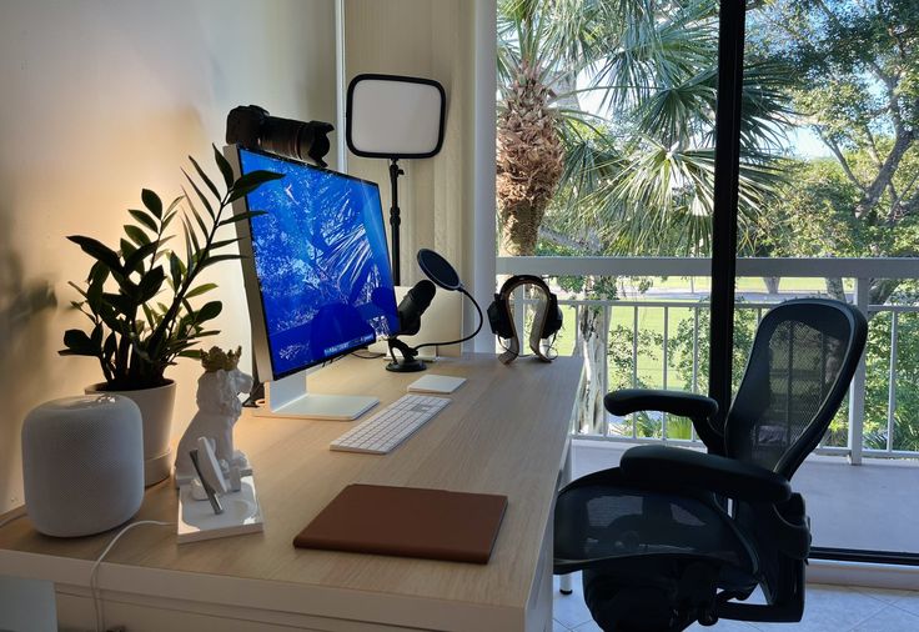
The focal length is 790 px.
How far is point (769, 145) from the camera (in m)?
2.583
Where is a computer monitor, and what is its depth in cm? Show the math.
Pixel: (312, 276)
Edges: (302, 164), (322, 416)
Apparent size = sqrt((322 - 302)^2 + (416 - 164)^2) = 253 px
Actual size: about 51.8 cm
Distance from the camera = focal length * actual size / apparent size = 790 * 51.8 / 253 = 161.7 cm
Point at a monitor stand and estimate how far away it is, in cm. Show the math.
Pixel: (310, 404)
Edges: (265, 397), (378, 402)
Apparent size = sqrt((378 - 265)^2 + (402 - 397)^2) = 113 px
Actual size: about 24.2 cm
Distance from the camera = focal length * actual size / apparent size = 790 * 24.2 / 113 = 169.2 cm
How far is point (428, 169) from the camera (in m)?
2.566
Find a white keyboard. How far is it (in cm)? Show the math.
Pixel: (390, 425)
Edges: (330, 449), (446, 397)
Apparent size = sqrt((446 - 330)^2 + (449 - 397)^2) = 127 px
Actual size: about 25.1 cm
Distance from the camera = focal length * actual size / apparent size = 790 * 25.1 / 127 = 156.1 cm
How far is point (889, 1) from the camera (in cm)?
245.0
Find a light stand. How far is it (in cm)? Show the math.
Pixel: (395, 130)
Edges: (392, 75), (397, 282)
Apparent size = sqrt((397 - 392)^2 + (282 - 75)^2) = 207 px
Actual size: about 63.1 cm
Distance from the camera = focal length * actual size / apparent size = 790 * 63.1 / 207 = 240.8 cm
